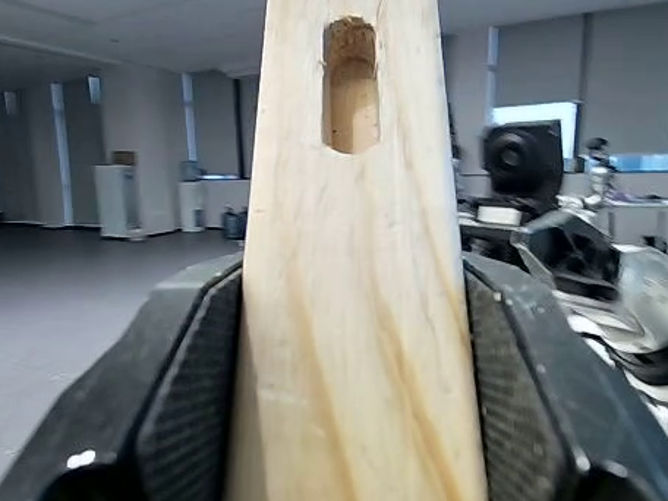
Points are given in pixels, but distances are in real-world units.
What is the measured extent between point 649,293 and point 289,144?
28.7cm

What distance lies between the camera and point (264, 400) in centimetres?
7.5

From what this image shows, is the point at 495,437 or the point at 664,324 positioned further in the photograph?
the point at 664,324

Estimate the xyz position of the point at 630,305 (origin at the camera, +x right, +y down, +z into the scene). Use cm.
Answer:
(19.0, 3.5, 27.4)

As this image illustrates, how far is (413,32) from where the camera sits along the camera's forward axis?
93mm

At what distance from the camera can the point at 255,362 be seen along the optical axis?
7.8cm

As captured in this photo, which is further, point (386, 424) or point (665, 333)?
point (665, 333)

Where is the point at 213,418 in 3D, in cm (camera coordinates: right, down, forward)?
(-1.9, 2.6, 7.2)

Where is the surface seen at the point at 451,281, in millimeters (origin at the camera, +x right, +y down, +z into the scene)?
(21, 6, 77)

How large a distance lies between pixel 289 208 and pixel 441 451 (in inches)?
1.94

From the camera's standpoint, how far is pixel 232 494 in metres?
0.073

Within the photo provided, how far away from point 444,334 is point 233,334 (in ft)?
0.120

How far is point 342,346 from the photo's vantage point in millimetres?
76

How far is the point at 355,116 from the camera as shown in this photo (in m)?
0.097

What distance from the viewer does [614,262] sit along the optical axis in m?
0.263

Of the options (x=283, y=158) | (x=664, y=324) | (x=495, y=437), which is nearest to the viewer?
(x=495, y=437)

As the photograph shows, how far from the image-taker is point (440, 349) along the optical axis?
0.242ft

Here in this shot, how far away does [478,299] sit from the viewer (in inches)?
2.97

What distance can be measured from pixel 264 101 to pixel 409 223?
0.040 m

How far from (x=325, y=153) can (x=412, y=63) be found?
0.088 ft

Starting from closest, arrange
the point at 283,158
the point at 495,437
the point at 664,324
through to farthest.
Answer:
the point at 495,437, the point at 283,158, the point at 664,324

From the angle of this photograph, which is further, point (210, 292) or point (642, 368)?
point (642, 368)

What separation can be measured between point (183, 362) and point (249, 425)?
0.060ft
